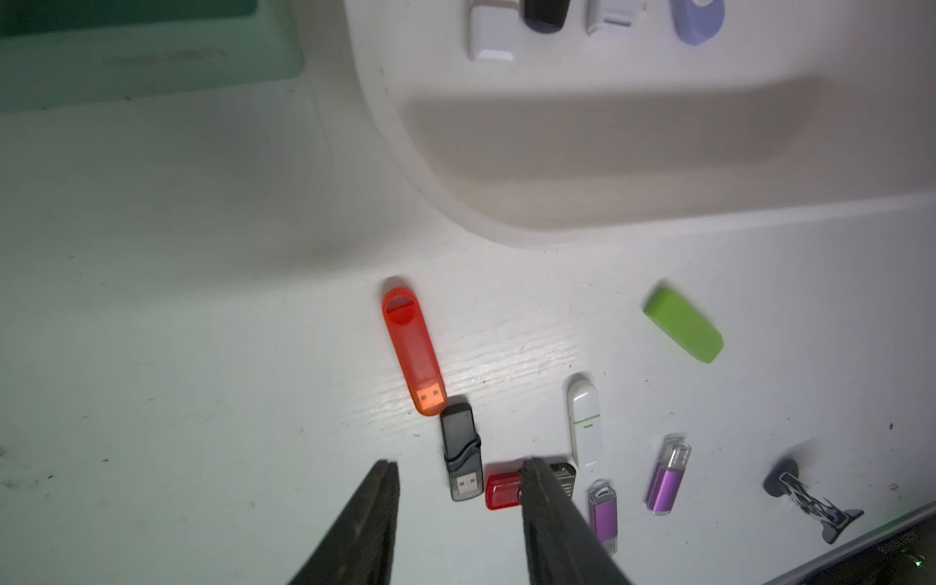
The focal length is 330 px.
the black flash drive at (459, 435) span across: 2 centimetres.
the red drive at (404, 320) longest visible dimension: 6 centimetres.
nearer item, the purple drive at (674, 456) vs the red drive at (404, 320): The red drive.
